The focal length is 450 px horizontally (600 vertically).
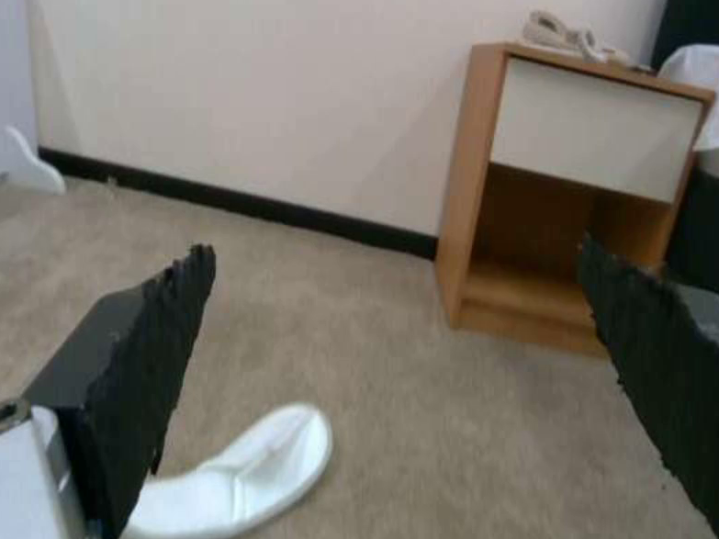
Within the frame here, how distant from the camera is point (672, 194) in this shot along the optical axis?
83.2cm

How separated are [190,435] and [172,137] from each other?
0.79 meters

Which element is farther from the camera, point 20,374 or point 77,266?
point 77,266

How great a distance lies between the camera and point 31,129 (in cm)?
118.1

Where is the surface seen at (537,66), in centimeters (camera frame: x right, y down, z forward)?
(31.4, -26.9, 78.1)

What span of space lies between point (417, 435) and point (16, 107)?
1162 mm

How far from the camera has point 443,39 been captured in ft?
3.52

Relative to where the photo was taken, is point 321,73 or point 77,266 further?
point 321,73

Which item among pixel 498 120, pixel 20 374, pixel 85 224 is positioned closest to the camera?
pixel 20 374

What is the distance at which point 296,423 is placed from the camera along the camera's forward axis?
586 mm

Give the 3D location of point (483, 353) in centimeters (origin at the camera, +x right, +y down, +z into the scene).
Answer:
(24.5, 12.3, 88.1)

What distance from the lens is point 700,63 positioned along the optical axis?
0.86 m

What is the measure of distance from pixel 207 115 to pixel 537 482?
99.1 centimetres

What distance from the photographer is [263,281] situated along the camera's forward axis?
3.127 feet

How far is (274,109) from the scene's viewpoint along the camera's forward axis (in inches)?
45.24

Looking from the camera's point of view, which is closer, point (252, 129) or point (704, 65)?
point (704, 65)

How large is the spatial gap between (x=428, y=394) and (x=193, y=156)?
0.81m

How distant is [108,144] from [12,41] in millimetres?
262

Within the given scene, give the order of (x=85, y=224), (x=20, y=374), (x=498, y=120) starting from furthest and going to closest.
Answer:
(x=85, y=224), (x=498, y=120), (x=20, y=374)

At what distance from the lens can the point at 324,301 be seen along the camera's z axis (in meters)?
0.94

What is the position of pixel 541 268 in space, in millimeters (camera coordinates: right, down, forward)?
(453, -2, 1108)

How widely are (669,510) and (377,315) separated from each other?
1.753 ft

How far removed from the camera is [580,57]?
0.81 meters
